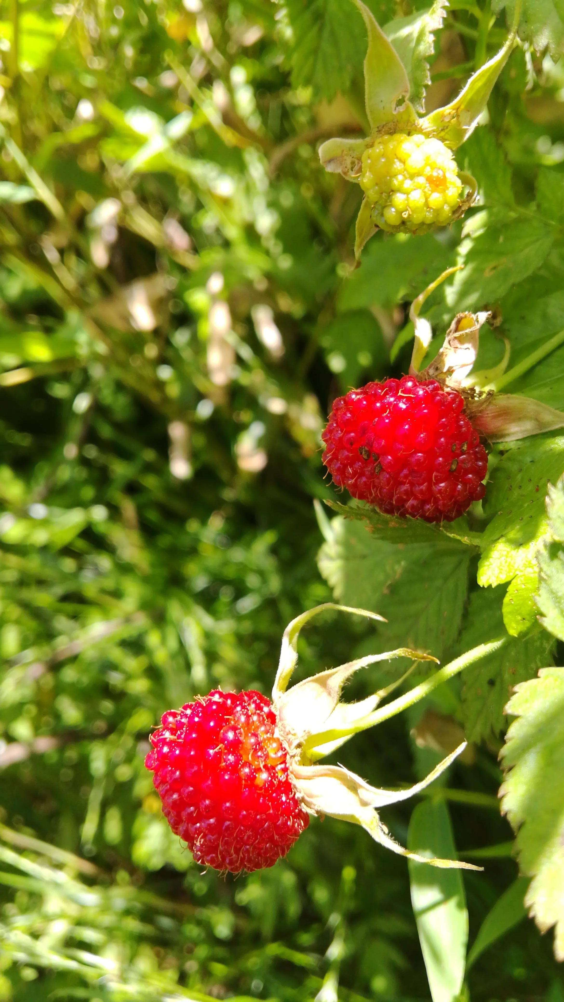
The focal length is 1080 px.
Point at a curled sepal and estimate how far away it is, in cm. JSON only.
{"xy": [362, 800], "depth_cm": 11.6}
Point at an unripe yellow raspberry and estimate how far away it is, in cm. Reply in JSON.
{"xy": [411, 182], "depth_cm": 11.7}
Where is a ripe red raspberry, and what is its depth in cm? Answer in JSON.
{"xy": [227, 781], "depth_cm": 11.4}
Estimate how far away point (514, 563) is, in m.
0.109
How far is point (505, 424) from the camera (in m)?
0.117
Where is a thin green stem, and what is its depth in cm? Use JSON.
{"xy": [408, 696], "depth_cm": 11.0}
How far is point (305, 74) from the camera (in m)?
0.147
